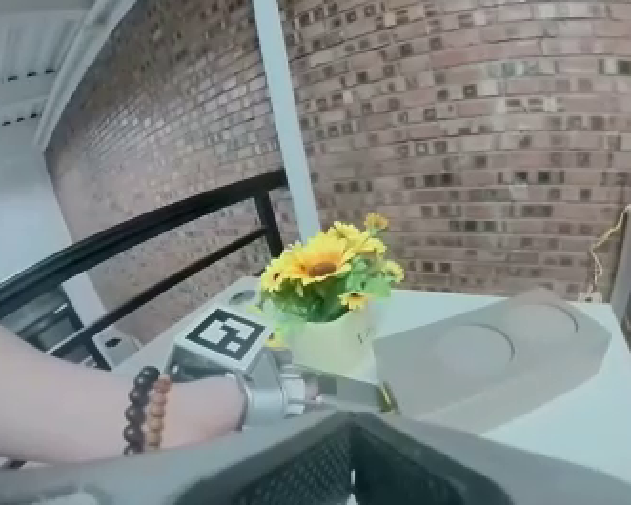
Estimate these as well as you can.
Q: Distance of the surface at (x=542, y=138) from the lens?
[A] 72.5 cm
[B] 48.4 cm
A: [A]
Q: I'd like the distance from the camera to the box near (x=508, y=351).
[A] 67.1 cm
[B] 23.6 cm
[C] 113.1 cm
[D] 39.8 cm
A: [B]
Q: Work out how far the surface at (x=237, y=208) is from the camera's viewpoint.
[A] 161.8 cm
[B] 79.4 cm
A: [A]
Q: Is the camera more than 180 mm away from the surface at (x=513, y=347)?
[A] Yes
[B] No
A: [A]
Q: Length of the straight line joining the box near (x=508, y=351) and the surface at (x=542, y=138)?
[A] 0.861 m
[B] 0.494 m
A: [A]
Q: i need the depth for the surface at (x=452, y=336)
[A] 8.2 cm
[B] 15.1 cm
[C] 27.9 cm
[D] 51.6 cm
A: [C]
